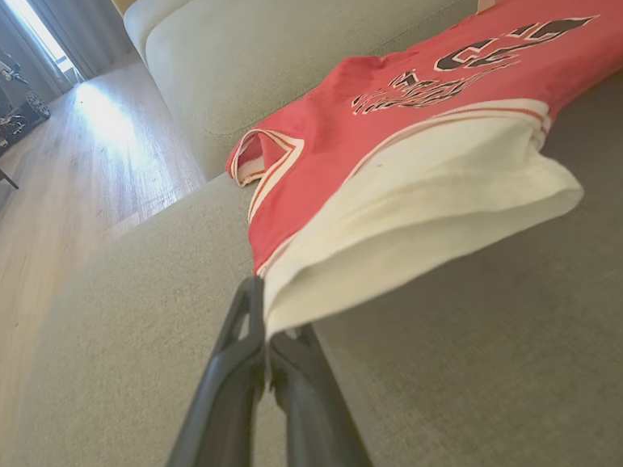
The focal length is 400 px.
pixel <20, 201> distance from viewpoint: 1.67 metres.
depth at pixel <48, 58>: 2.91 metres.
sensor-to-pixel <104, 213> distance: 1.27 metres.
lens-to-pixel <42, 118> distance: 2.64 metres.
pixel <67, 141> observed depth: 2.05 metres.
true distance pixel <48, 58> to pixel <104, 213>: 2.50 metres.
